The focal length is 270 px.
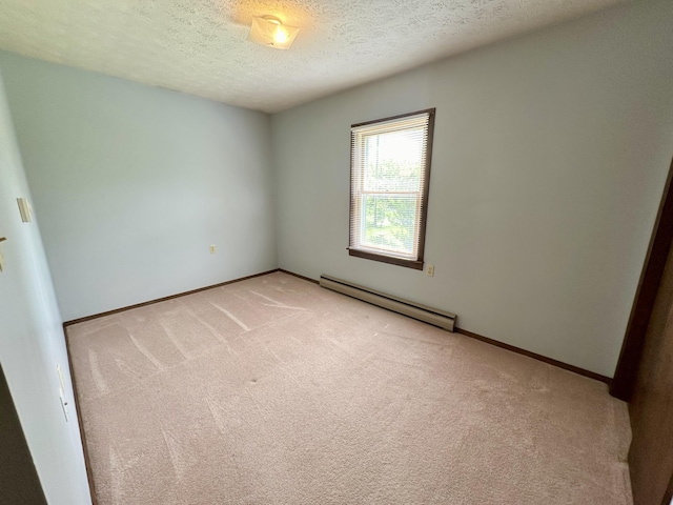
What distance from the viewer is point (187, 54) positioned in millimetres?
2211

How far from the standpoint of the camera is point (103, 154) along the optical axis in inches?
107

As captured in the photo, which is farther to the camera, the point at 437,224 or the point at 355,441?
the point at 437,224

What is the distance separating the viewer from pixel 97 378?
6.36 feet

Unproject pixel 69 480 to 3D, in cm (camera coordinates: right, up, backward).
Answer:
(-75, -64, -77)

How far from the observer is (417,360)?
2.16m

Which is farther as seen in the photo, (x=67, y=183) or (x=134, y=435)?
(x=67, y=183)

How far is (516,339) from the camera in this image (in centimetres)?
226

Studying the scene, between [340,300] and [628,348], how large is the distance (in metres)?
2.39

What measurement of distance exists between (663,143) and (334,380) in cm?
248

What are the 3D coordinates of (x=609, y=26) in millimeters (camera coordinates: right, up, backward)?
(1657, 1370, -1660)

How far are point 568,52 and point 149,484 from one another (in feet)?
11.2

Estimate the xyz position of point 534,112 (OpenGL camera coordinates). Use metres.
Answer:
(1.42, 1.01, -1.96)

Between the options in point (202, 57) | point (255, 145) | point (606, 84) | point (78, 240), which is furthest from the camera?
point (255, 145)

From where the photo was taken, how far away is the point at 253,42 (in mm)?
2041

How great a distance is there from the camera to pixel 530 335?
7.16 feet

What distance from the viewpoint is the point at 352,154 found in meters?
3.13

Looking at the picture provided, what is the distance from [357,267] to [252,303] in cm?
131

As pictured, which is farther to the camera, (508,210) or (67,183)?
(67,183)

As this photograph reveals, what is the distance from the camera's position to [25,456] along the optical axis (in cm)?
42

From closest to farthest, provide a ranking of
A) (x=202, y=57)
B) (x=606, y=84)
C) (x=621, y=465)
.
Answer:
1. (x=621, y=465)
2. (x=606, y=84)
3. (x=202, y=57)

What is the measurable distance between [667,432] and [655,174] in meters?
1.43

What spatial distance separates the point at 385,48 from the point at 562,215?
1806mm
